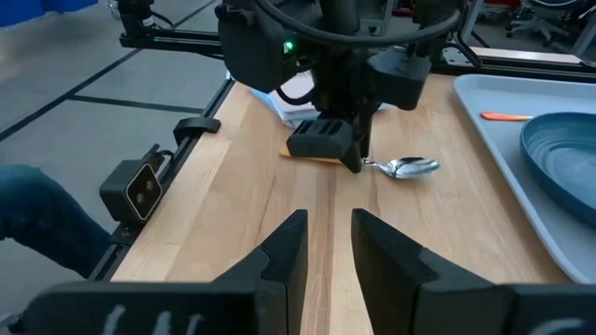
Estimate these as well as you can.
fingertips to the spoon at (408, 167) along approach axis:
230 mm
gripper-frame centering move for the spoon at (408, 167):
114 mm right, 64 mm down
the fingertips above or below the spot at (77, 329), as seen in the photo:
above
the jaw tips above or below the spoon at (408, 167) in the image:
below
